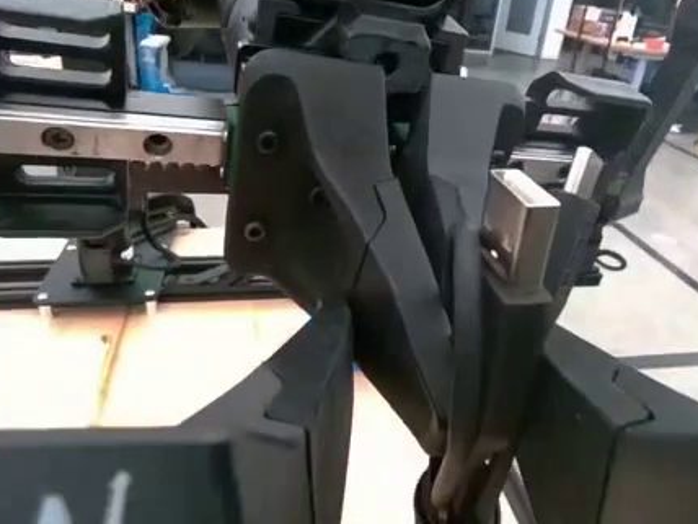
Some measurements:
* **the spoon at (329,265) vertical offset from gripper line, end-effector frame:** not found
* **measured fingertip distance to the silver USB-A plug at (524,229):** 36 mm
